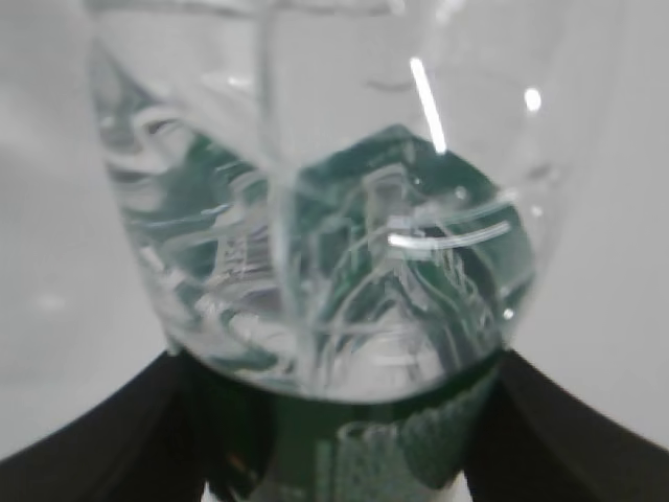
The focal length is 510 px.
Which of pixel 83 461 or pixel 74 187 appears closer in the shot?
pixel 83 461

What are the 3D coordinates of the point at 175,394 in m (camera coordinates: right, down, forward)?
(-0.026, 0.027, 0.084)

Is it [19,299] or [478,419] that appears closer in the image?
[478,419]

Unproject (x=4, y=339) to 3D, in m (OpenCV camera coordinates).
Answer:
(-0.111, 0.036, 0.173)

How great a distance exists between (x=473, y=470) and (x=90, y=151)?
0.168m

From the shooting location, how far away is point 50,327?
0.620 feet

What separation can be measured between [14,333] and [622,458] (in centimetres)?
18.3

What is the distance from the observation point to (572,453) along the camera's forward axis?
2.65 inches

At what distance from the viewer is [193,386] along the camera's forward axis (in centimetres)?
9.2

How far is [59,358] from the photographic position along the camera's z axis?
0.195 m

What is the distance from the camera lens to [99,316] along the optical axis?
0.691ft

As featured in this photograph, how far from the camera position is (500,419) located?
86 mm

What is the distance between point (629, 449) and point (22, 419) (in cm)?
19.4

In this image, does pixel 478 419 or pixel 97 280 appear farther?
pixel 97 280

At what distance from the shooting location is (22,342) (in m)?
0.179

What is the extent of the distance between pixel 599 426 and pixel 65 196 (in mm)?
179

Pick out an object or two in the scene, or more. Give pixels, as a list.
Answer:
- clear ribbed bottle [323,241]

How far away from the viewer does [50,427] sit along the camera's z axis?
7.74 inches
